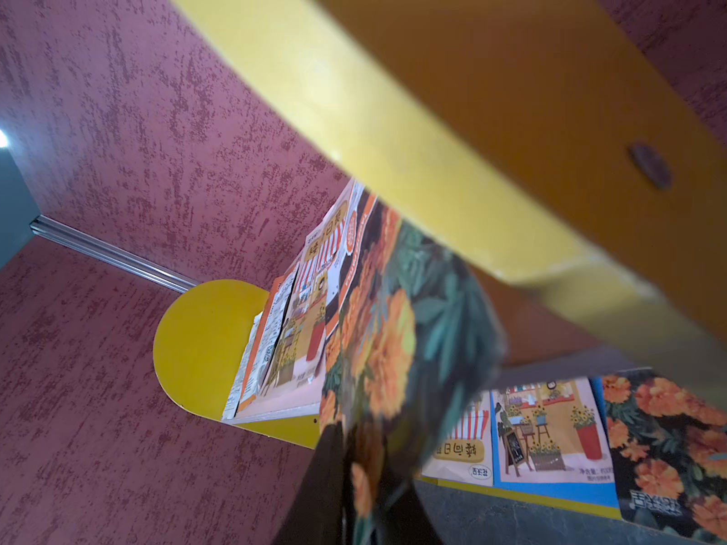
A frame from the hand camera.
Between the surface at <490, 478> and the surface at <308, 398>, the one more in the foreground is the surface at <308, 398>.
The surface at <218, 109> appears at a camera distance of 41.2 cm.
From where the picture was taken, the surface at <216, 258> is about 71.4 cm away.
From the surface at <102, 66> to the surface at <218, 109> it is 15.3 cm.
